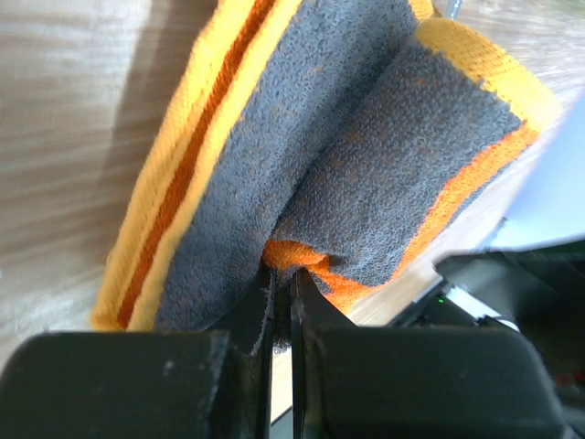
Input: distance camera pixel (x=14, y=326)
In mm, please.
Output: Estimated at 92 millimeters.
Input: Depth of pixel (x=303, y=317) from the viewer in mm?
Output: 84 millimeters, roughly.
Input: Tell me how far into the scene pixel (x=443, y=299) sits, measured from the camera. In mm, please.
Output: Depth: 521 millimeters.
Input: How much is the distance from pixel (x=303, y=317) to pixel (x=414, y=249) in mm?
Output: That's roughly 60 millimeters.
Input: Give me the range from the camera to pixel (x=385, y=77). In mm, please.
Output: I'd say 107 millimeters.
